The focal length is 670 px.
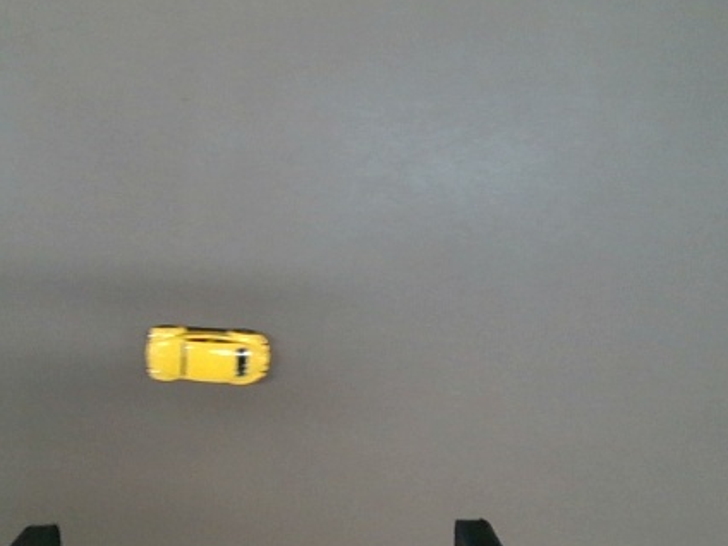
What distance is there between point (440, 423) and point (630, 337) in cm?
18.2

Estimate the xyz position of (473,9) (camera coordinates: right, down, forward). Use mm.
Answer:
(90, -219, 567)

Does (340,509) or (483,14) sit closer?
(483,14)

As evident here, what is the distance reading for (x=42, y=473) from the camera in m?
0.59

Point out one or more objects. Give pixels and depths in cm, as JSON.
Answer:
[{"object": "yellow beetle car", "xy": [210, 357], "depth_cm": 55.7}]

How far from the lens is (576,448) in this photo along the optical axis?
1.998 ft

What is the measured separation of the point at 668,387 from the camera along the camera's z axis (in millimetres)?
607

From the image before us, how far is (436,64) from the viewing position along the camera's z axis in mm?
570

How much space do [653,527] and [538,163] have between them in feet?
1.14

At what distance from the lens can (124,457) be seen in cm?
59.4

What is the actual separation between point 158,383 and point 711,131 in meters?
0.53

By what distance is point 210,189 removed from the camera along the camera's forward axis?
1.879 ft

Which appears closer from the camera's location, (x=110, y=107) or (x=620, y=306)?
(x=110, y=107)

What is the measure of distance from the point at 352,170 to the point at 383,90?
0.07m

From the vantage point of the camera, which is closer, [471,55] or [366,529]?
[471,55]

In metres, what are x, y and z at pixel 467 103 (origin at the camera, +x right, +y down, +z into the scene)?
(0.086, -0.143, 0.575)

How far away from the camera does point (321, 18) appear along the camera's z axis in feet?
1.84

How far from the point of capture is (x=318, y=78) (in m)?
0.57
